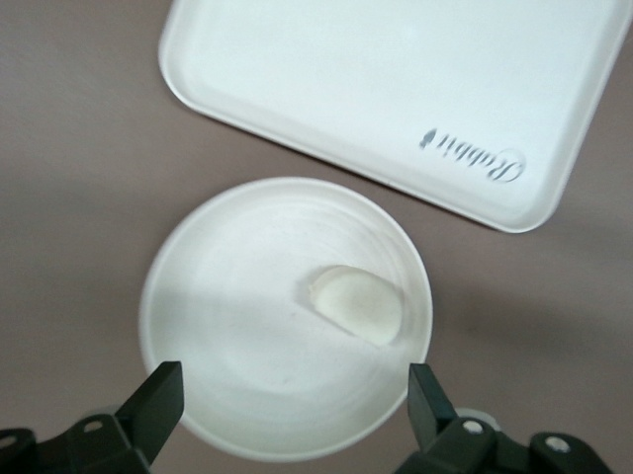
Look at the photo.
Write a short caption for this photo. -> A pale, rounded object rests on a round white plate near a white tray.
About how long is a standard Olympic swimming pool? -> 50 metres
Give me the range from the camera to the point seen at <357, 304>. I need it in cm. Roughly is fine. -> About 28 cm
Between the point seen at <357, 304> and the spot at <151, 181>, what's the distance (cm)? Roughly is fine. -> About 17 cm
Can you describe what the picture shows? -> A black two-fingered gripper is over a brownish surface holding a round white dish with a smooth whitish object in it, and a white tray with rounded corners and dark script lettering lies nearby.
